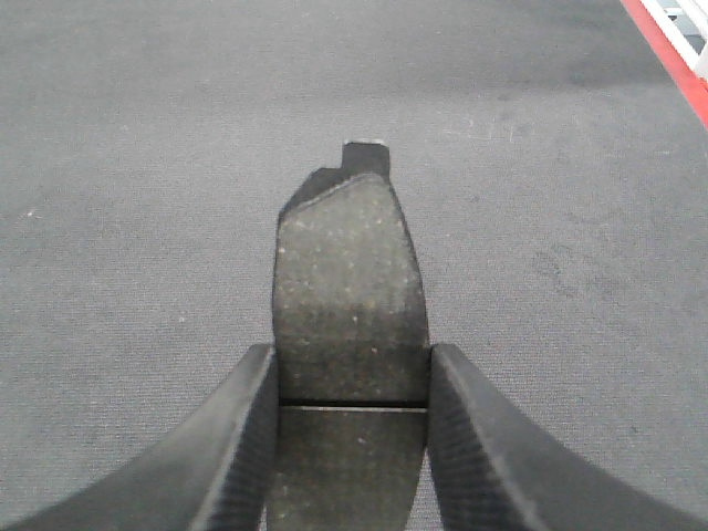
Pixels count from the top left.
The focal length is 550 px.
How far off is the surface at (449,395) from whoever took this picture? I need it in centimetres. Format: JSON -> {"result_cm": 9.7}
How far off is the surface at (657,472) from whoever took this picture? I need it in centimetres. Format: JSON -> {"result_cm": 31.7}
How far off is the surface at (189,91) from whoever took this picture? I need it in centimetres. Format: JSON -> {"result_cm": 55.7}
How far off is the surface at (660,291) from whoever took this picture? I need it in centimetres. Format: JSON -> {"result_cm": 39.5}
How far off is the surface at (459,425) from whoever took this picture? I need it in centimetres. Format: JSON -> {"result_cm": 8.4}
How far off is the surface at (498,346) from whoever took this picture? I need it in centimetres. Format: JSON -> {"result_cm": 36.8}
